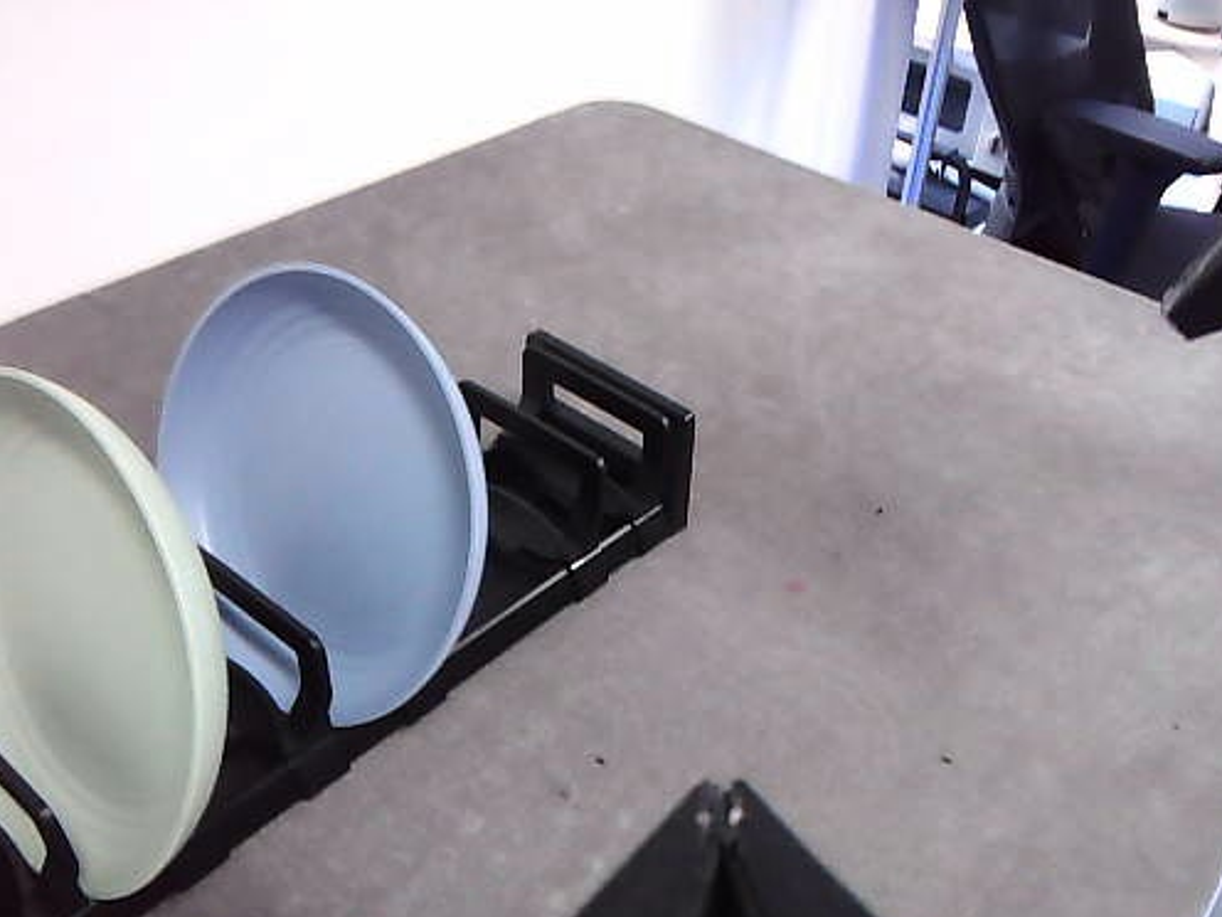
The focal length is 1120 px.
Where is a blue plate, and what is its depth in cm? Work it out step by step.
Pixel: (321, 457)
Endpoints: (213, 305), (459, 635)
Size in the image = √((459 - 213)² + (635 - 305)²) = 412 px
Actual size ≈ 19.0 cm
Depth = focal length · actual size / size in the image = 1120 · 19.0 / 412 = 51.7 cm
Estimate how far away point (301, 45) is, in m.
0.815
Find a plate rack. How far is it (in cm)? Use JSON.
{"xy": [585, 457], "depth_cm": 56.8}
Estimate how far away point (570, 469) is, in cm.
58.8
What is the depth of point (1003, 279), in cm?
89.8
